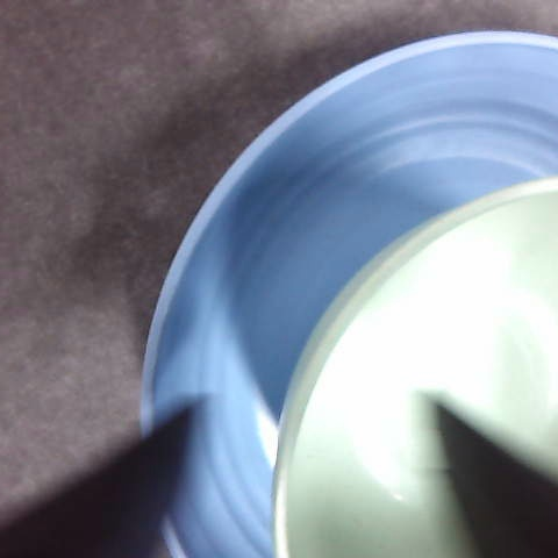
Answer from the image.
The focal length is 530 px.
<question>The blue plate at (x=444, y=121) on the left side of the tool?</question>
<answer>no</answer>
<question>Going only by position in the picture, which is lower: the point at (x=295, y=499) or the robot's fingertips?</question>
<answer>the point at (x=295, y=499)</answer>
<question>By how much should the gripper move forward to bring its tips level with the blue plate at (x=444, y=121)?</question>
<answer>approximately 2.3 inches</answer>
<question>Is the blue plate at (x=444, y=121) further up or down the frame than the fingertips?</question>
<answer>up</answer>
